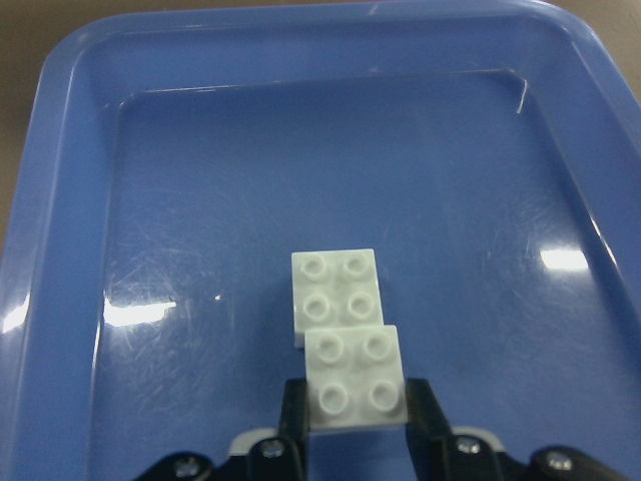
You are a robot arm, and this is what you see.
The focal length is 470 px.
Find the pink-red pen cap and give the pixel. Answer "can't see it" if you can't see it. can't see it
